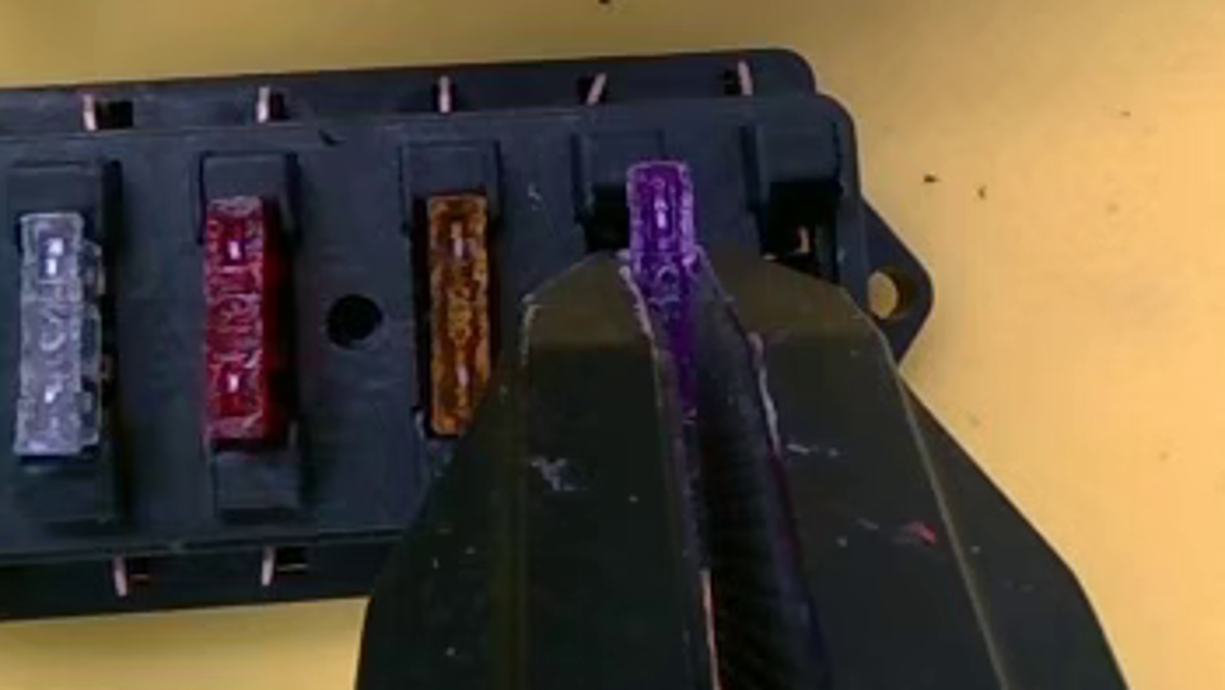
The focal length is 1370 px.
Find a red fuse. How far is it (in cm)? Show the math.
Pixel: (243, 250)
Endpoints: (242, 197), (248, 442)
Apparent span = √((248 - 242)² + (442 - 197)²) = 245 px
Real span ≈ 2.0 cm
Depth = focal length × real span / apparent span = 1370 × 2.0 / 245 = 11.2 cm
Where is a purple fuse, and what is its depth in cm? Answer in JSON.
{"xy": [663, 208], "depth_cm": 10.6}
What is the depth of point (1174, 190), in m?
0.152
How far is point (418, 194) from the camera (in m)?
0.119
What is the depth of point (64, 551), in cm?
11.4
